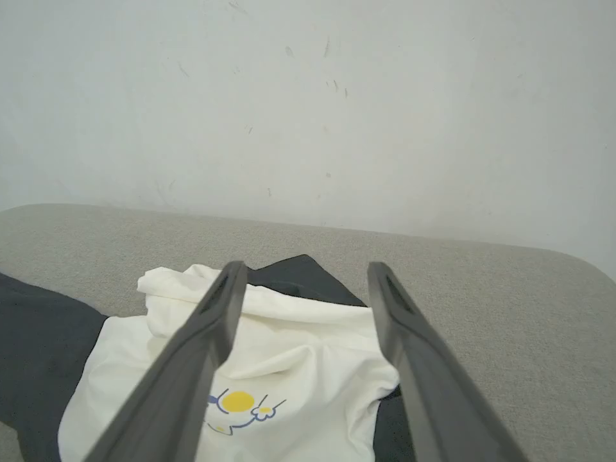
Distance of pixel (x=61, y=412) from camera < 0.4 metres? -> Yes
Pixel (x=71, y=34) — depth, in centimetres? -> 57.5 centimetres
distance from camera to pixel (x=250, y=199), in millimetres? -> 694 millimetres
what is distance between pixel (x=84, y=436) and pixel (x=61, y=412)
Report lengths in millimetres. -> 33 millimetres
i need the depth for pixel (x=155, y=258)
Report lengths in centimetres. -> 42.4 centimetres
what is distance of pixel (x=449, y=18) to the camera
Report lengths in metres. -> 0.459 metres
